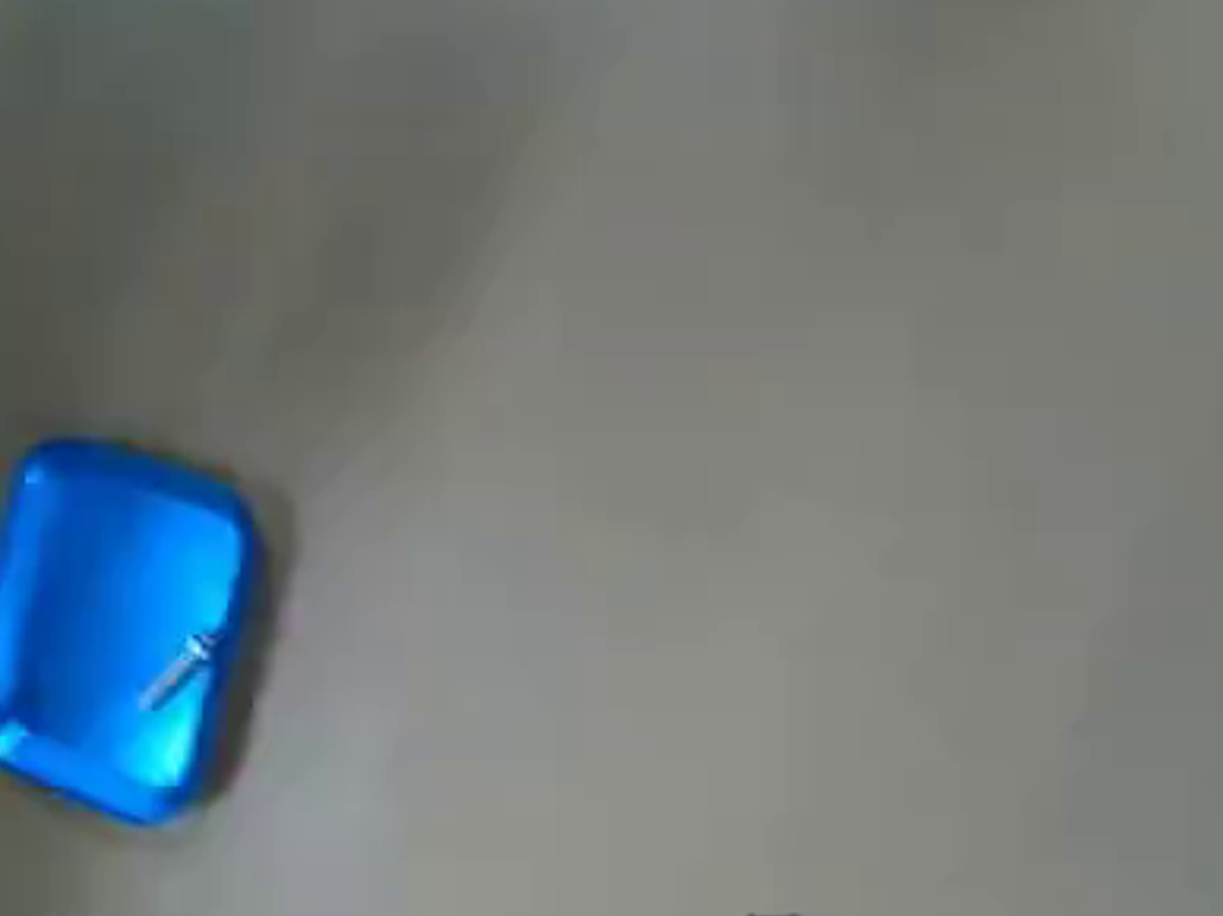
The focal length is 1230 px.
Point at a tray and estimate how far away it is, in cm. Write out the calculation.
Location: (118, 633)
Opposite edges: (66, 799), (162, 455)
Span in the image = √((162 - 66)² + (799 - 455)²) = 357 px
Actual span ≈ 11.1 cm
Depth = focal length · actual span / span in the image = 1230 · 11.1 / 357 = 38.2 cm
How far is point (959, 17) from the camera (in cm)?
30.9
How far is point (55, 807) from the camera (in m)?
0.40
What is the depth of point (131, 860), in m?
0.39
